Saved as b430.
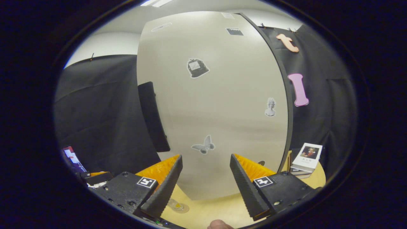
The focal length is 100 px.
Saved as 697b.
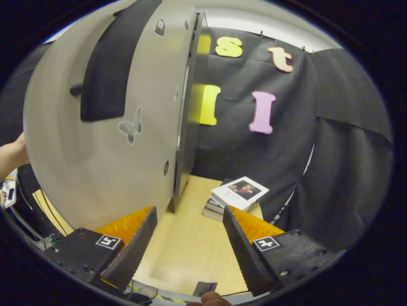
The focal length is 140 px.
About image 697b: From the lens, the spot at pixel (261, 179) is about 87.4cm away.
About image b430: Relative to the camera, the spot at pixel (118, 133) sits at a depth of 58.0cm.
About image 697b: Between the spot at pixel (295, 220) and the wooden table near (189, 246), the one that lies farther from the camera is the spot at pixel (295, 220).
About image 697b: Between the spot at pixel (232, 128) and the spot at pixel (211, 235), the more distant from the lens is the spot at pixel (232, 128).
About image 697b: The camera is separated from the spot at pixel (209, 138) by 85.0cm.
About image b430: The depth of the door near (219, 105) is 20.7cm.
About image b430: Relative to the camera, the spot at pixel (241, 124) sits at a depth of 22.0cm.
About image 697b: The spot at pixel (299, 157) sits 77.0cm from the camera.
